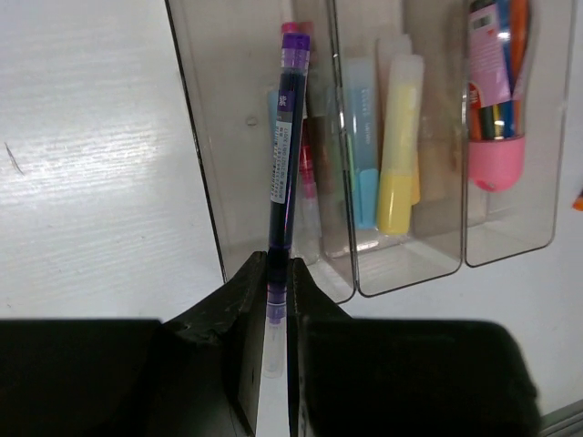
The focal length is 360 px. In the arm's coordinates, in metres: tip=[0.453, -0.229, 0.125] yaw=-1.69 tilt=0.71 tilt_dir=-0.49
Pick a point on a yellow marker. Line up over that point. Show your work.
Yellow marker: pixel (405, 86)
Where the gripper would land: (238, 212)
Offset right in the image ≈ 0.104 m
Offset up in the image ≈ 0.084 m
Image right, in the arm's axes = (cos(yaw), sin(yaw)) = (cos(-1.69), sin(-1.69)) = (-0.119, -0.993)
Image up, in the arm's axes = (-sin(yaw), cos(yaw)) = (0.993, -0.119)
Move = offset right × image right + offset up × image up = 0.104 × (-0.119, -0.993) + 0.084 × (0.993, -0.119) = (0.071, -0.113) m
New position = tip + move = (0.453, -0.229) + (0.071, -0.113) = (0.524, -0.342) m
Distance to move = √(0.071² + (-0.113)²) = 0.133 m
Lined up before the move (within 0.02 m)? 0.133 ≥ 0.02, so no
